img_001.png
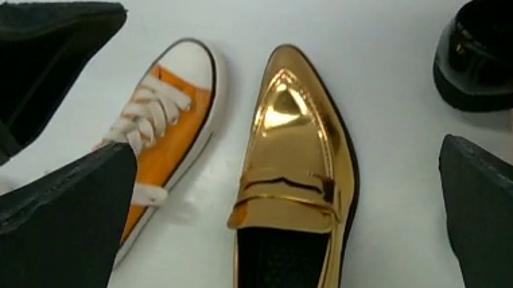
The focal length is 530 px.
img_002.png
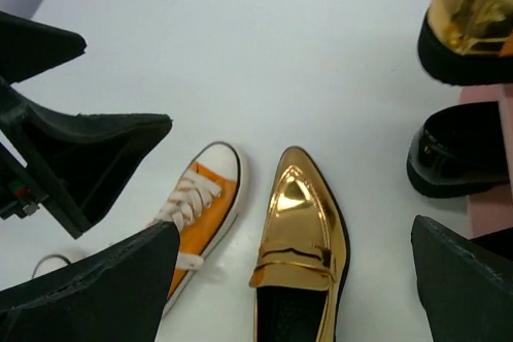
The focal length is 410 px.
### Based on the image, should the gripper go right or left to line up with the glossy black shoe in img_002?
right

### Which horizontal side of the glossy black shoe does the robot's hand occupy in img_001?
left

